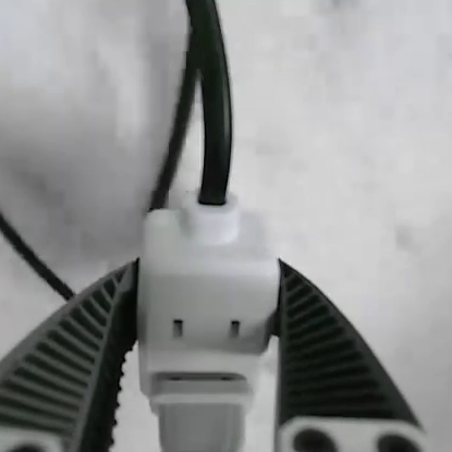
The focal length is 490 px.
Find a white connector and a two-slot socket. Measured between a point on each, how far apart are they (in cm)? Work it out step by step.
White connector: pixel (209, 267), depth: about 9.8 cm
Two-slot socket: pixel (178, 326), depth: about 10.4 cm
Gap across the image: about 1.5 cm
Depth gap = 10.4 - 9.8 = 0.6 cm
Straight-line distance = sqrt(gap across the image^2 + depth gap^2) = sqrt(1.5^2 + 0.6^2) = 1.6 cm
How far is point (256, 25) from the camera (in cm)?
11.2
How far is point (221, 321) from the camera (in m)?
0.102
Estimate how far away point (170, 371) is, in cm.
10.8
